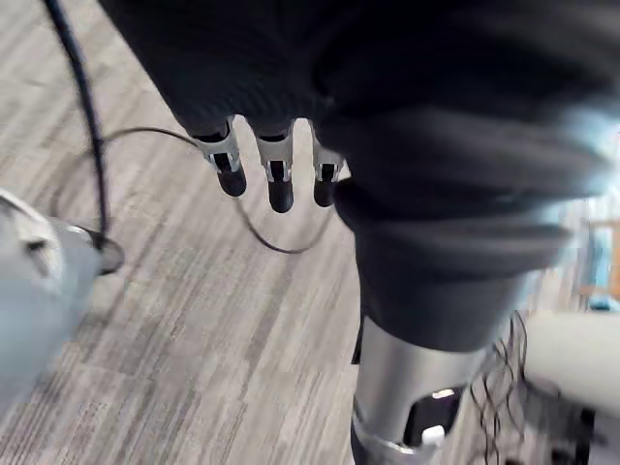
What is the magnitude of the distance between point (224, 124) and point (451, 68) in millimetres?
97

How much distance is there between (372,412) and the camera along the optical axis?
92 mm

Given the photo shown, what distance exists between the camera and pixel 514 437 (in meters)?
1.035

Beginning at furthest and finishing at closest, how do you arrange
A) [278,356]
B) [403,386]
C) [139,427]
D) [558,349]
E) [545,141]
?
1. [558,349]
2. [278,356]
3. [139,427]
4. [403,386]
5. [545,141]

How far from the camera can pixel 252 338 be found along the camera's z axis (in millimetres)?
625

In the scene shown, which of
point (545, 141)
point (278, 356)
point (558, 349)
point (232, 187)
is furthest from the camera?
point (558, 349)

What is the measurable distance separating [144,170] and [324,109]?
0.579m

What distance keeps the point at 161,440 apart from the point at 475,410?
2.888 feet

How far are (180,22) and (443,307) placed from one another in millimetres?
82

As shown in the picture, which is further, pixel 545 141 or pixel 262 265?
pixel 262 265

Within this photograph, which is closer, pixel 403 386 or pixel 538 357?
pixel 403 386

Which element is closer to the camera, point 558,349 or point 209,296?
point 209,296

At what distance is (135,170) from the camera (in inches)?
20.89

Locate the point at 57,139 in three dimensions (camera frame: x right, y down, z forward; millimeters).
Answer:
(-428, -169, 477)

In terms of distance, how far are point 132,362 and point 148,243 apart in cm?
21.2

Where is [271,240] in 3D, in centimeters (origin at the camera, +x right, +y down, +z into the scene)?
(-10.6, -0.3, 65.7)

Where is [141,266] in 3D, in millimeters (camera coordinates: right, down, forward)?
(-321, 45, 531)

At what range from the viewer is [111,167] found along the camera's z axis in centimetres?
51.4

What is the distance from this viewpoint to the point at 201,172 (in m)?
0.586

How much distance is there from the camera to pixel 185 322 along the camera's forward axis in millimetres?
562

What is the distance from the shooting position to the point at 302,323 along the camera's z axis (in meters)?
0.686

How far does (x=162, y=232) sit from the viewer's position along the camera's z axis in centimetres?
54.9

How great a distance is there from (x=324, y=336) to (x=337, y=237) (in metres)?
0.246
